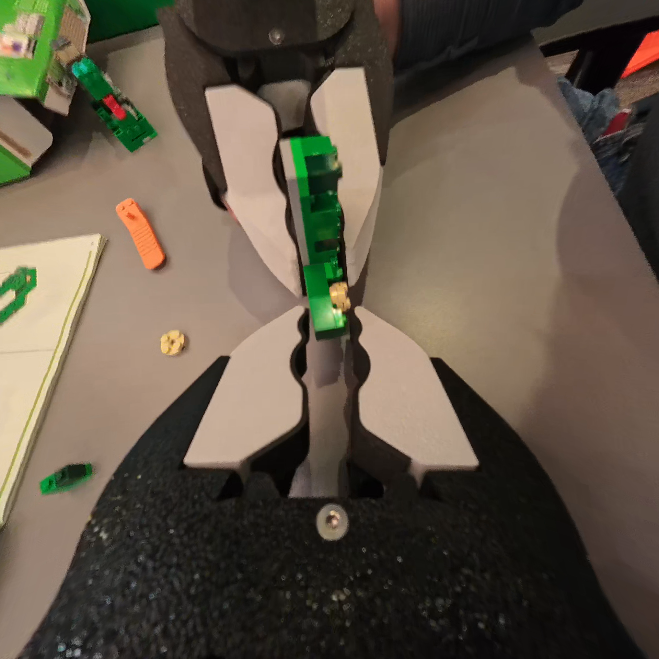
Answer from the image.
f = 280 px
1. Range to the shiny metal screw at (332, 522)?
5.2 cm
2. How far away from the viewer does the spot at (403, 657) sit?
3.6 cm
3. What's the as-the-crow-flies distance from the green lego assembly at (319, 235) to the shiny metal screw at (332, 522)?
9.3 cm
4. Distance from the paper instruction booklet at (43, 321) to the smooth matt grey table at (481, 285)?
30.2 cm
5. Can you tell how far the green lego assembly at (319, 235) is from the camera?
10.9 cm
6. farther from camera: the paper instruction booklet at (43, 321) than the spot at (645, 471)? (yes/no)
yes
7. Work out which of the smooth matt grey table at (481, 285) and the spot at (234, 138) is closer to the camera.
the spot at (234, 138)
